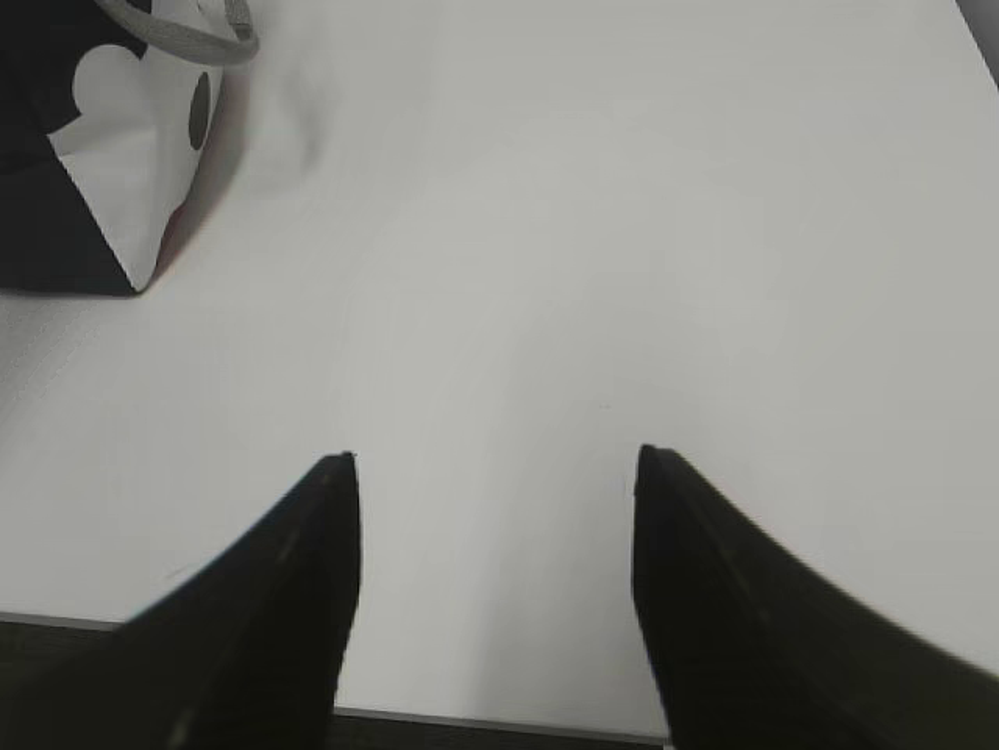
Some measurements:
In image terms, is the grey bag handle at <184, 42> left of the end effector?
Yes

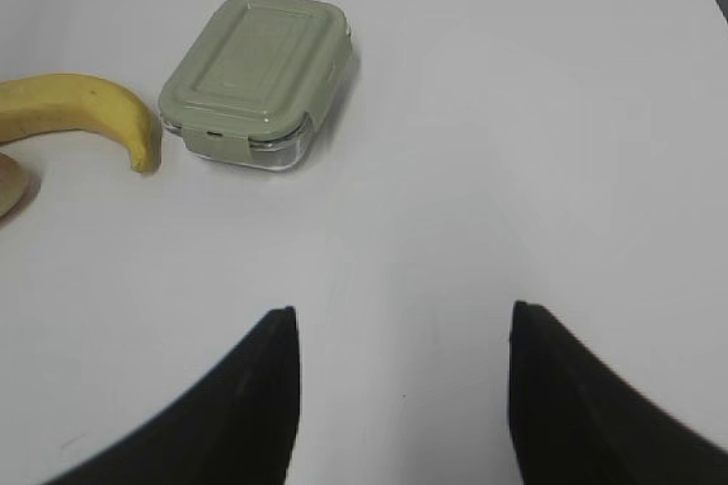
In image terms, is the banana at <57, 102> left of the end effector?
Yes

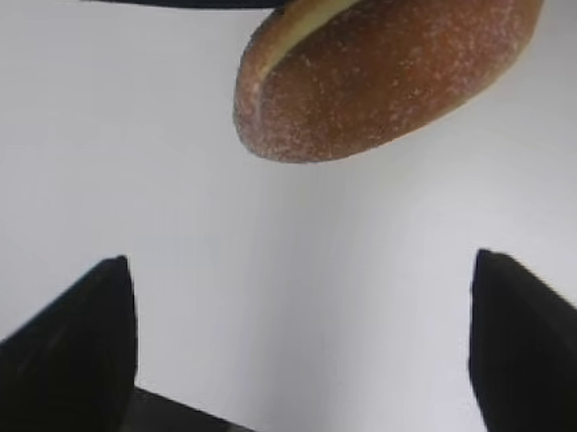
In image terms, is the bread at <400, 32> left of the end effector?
No

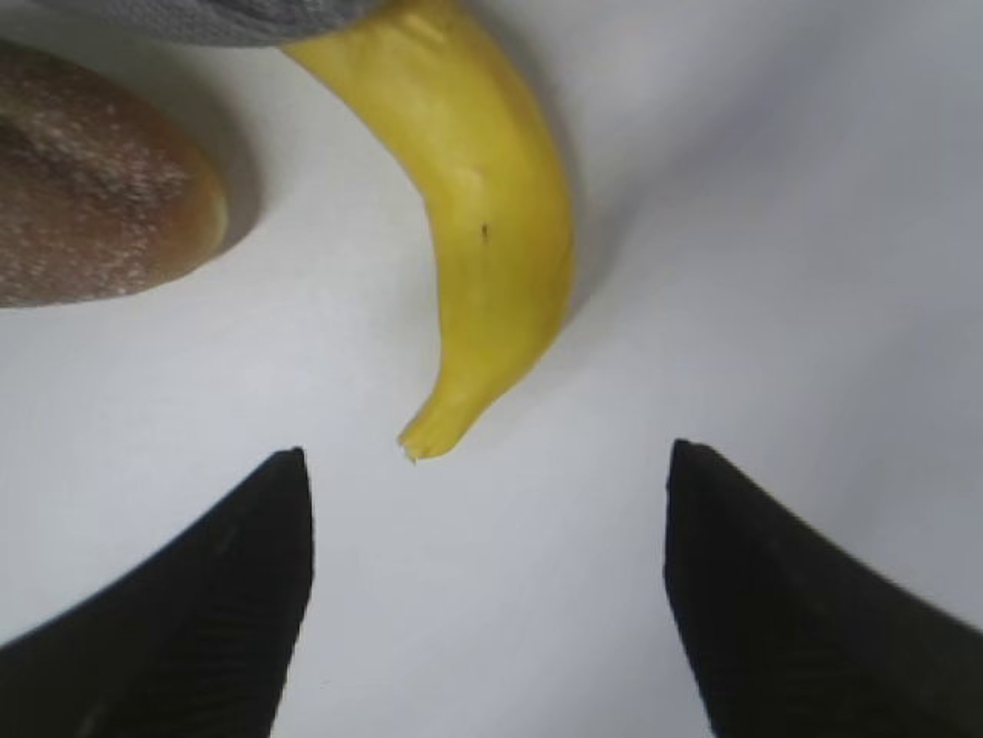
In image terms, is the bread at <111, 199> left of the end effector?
Yes

